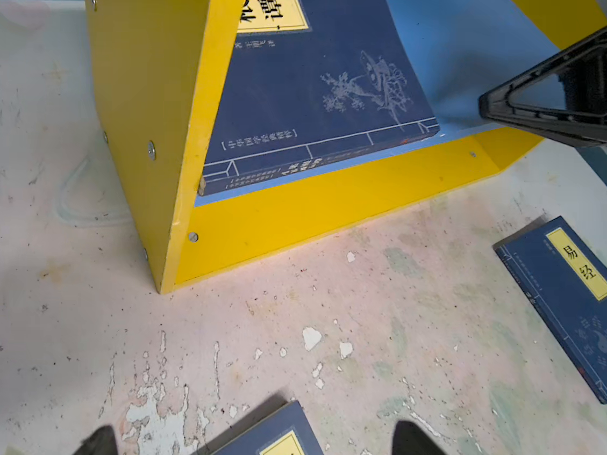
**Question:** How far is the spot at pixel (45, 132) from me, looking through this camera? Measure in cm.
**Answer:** About 32.6 centimeters.

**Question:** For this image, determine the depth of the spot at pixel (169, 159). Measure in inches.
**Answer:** About 7.0 inches.

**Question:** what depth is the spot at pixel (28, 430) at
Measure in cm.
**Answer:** About 22.5 centimeters.

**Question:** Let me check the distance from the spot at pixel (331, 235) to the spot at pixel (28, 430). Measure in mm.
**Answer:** About 309 millimeters.

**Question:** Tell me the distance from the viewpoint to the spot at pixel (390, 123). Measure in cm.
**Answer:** About 25.4 centimeters.

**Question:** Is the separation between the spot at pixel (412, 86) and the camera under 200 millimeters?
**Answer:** No.

